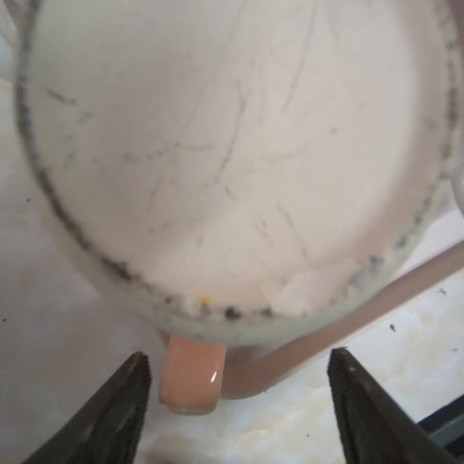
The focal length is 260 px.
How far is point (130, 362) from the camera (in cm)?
8.7
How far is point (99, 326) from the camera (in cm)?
13.2
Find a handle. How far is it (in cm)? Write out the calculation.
Location: (191, 382)
Opposite edges: (162, 372), (222, 379)
Span in pixels = √((222 - 162)² + (379 - 372)²) = 60 px
True span ≈ 1.8 cm
Depth = focal length · true span / span in pixels = 260 · 1.8 / 60 = 7.8 cm
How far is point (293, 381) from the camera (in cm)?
13.4
